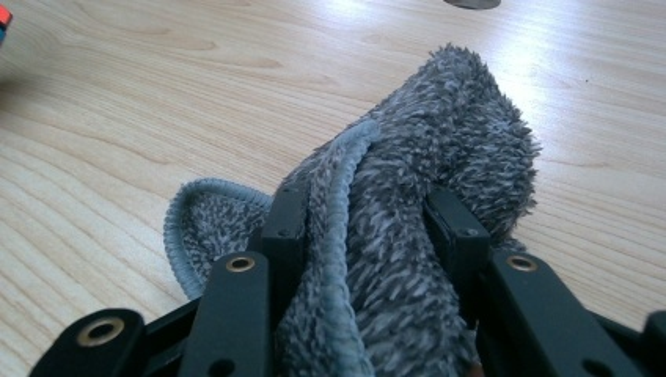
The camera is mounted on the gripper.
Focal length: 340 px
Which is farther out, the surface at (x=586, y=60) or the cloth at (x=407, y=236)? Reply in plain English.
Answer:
Of the surface at (x=586, y=60) and the cloth at (x=407, y=236), the more distant from the viewpoint is the surface at (x=586, y=60).
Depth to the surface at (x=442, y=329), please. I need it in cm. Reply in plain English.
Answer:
The surface at (x=442, y=329) has a depth from the camera of 6.4 centimeters.
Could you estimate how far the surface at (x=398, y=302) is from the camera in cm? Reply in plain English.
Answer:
Judging by eye, the surface at (x=398, y=302) is 6.6 centimeters from the camera.
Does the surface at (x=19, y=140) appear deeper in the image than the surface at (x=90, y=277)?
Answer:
yep
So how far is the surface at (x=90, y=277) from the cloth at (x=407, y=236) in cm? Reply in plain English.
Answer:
Straight-line distance, the surface at (x=90, y=277) to the cloth at (x=407, y=236): 11.8 centimeters.
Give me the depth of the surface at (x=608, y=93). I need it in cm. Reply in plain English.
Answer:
From where the picture was taken, the surface at (x=608, y=93) is about 19.9 centimeters away.
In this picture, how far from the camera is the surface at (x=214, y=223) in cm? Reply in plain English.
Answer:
The surface at (x=214, y=223) has a depth from the camera of 10.9 centimeters.
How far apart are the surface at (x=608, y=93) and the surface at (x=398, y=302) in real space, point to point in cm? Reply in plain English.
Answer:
The distance of the surface at (x=608, y=93) from the surface at (x=398, y=302) is about 21.5 centimeters.
